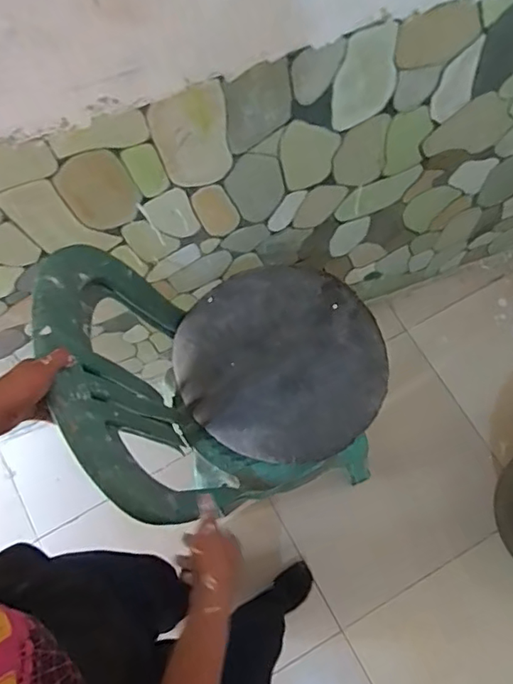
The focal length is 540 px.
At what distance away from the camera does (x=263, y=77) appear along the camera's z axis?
31.24 inches

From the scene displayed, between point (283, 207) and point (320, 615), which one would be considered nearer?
point (283, 207)

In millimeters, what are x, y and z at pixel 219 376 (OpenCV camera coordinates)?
(-66, 65, 1012)

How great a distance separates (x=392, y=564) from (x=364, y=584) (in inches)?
3.66

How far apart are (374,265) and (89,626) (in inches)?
46.12

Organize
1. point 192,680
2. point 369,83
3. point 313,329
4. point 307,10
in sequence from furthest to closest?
point 313,329, point 369,83, point 307,10, point 192,680

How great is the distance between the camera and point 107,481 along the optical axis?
654 millimetres

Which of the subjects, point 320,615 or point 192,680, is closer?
point 192,680

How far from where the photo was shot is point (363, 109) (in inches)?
36.45

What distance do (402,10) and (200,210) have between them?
0.45 meters

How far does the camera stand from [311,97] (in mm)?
858

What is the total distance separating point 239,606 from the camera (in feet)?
4.34

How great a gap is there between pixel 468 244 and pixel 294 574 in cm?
105.8

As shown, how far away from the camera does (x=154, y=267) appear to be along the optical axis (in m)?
1.10

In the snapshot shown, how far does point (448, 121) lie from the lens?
3.410 ft

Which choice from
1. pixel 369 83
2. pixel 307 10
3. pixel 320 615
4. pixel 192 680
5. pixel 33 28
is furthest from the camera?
pixel 320 615

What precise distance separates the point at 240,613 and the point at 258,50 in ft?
3.96

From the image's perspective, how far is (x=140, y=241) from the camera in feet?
3.35

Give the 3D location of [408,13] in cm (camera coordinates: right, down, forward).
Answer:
(21.8, -46.5, 78.1)

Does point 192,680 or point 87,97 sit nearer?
point 192,680

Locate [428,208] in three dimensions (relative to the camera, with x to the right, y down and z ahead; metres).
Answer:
(0.415, -0.318, 1.301)

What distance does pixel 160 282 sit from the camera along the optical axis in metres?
1.16

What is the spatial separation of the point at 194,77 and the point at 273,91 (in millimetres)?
134
